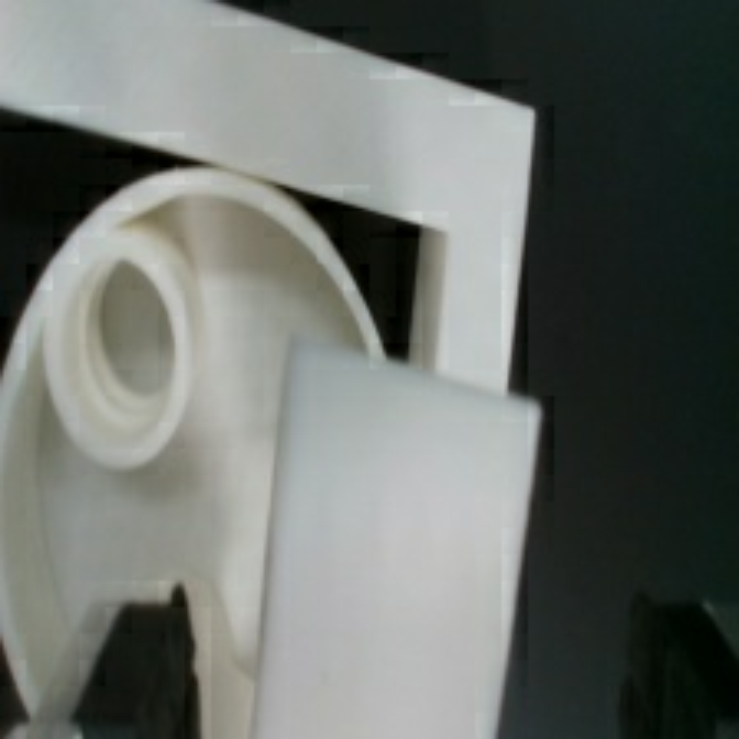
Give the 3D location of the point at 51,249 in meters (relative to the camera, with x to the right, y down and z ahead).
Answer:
(-0.091, -0.018, 0.146)

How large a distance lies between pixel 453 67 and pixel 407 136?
3.9cm

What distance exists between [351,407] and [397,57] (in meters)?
0.103

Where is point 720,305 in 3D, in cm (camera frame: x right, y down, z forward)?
(11.9, -1.1, 18.0)

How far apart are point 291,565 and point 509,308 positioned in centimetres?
8.5

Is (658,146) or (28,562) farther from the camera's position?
(658,146)

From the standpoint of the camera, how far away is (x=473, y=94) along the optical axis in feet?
0.428

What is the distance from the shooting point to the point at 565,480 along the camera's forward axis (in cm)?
17.8

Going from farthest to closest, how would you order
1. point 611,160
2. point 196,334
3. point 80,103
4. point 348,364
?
point 611,160
point 196,334
point 80,103
point 348,364

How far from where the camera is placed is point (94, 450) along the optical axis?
0.128m

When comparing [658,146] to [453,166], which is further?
[658,146]

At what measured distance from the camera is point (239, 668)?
15.9cm

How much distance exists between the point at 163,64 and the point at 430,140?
0.207ft

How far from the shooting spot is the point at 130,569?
0.153 meters

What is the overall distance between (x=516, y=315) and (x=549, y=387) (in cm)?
1.9

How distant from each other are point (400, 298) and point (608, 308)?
0.071 meters

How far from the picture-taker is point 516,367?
17.1 centimetres

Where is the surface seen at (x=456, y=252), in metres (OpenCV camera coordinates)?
(0.021, -0.016, 0.134)

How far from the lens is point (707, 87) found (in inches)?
6.75

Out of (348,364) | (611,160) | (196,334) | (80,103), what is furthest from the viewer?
(611,160)

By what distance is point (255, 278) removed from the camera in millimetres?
148

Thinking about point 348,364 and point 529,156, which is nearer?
point 348,364

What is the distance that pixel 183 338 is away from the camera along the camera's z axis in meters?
0.129
